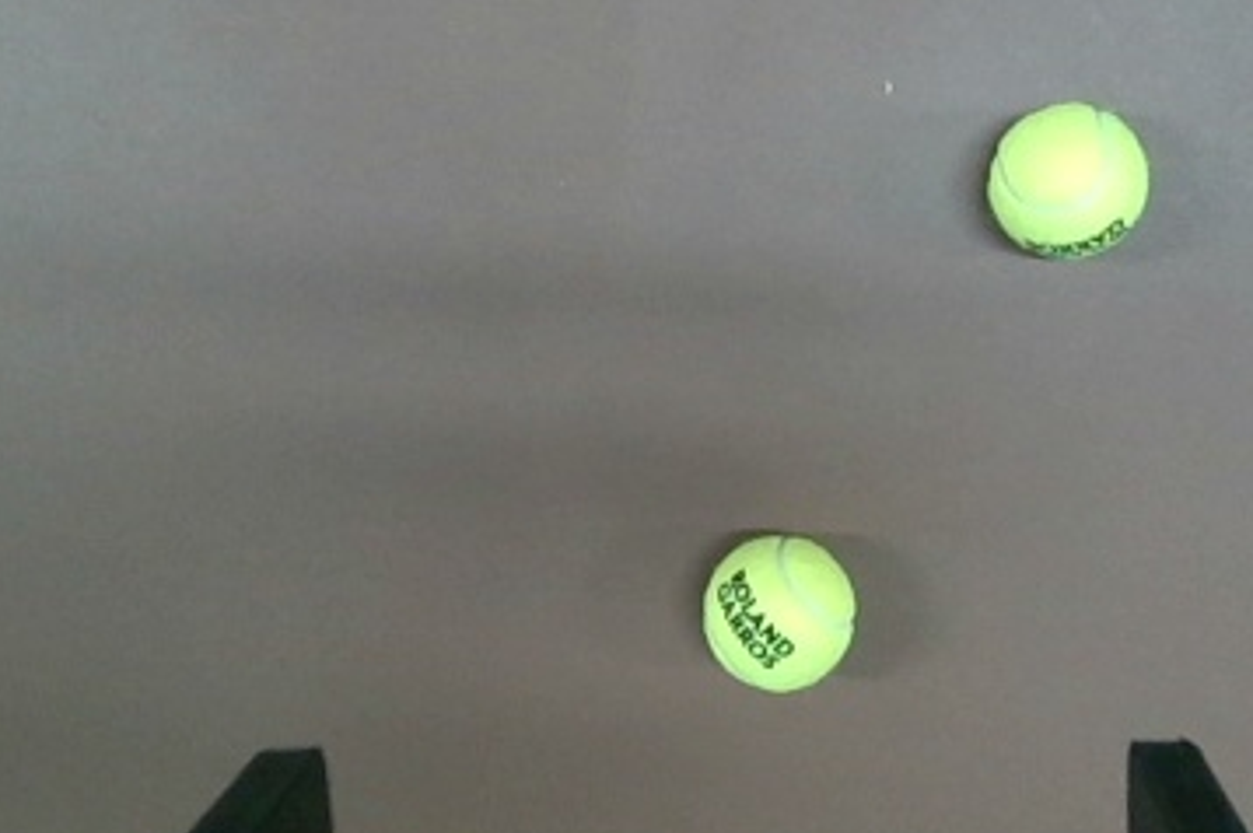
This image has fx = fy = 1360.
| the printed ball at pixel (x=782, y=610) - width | 6.9 cm |
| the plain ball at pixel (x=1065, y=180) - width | 6.8 cm |
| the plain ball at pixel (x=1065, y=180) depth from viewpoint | 56.6 cm |
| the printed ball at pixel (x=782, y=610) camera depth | 58.9 cm |
